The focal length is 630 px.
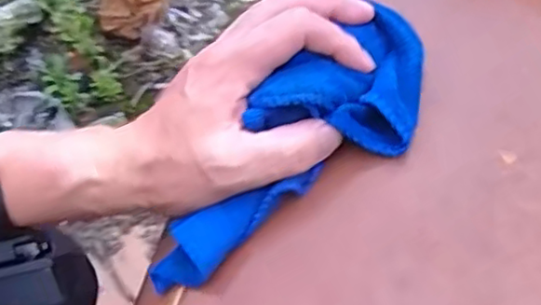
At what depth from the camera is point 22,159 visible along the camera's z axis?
0.321m

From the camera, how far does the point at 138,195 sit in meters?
0.318

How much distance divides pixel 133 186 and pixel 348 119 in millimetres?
111

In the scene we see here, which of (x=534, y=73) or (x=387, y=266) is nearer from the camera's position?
(x=387, y=266)

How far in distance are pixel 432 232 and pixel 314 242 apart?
0.054 metres

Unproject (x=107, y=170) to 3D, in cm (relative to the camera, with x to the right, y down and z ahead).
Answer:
(-8.0, 0.9, 31.4)

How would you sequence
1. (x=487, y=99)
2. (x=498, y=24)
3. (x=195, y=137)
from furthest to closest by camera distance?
1. (x=498, y=24)
2. (x=487, y=99)
3. (x=195, y=137)

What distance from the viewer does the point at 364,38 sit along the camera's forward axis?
13.60 inches

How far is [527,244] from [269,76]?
0.474 feet

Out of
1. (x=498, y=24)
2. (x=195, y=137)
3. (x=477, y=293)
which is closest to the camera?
(x=477, y=293)

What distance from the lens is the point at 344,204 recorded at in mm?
302

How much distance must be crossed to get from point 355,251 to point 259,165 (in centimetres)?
5.8

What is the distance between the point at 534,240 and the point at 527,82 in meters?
0.101

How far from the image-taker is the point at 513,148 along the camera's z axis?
31.3cm

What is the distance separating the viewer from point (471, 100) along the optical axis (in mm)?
331

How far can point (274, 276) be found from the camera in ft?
0.940

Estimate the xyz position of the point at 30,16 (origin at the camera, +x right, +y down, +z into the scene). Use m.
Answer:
(-0.418, -0.237, 1.117)

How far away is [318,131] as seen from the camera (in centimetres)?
30.4

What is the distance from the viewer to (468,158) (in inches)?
12.24

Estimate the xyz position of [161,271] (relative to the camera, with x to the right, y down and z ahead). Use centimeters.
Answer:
(-5.0, 5.5, 29.6)

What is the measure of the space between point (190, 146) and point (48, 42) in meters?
0.924

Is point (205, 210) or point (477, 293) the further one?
point (205, 210)

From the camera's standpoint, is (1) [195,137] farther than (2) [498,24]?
No
